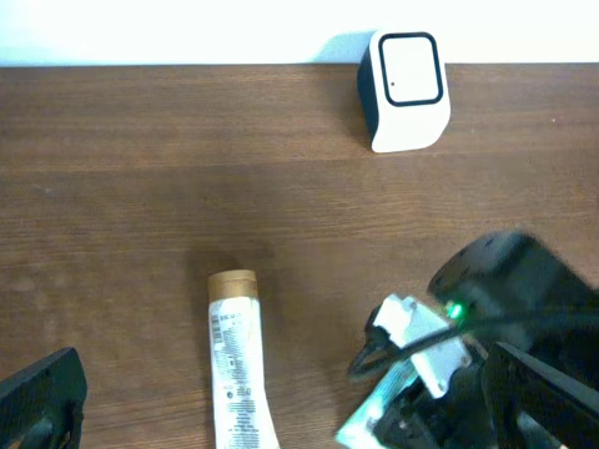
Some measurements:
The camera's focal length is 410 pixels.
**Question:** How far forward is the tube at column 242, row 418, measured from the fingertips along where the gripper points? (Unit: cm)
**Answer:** 16.9 cm

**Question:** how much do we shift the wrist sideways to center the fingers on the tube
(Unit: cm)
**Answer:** left by 3.9 cm

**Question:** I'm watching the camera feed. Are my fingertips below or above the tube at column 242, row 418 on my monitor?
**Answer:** above

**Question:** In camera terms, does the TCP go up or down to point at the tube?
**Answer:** down

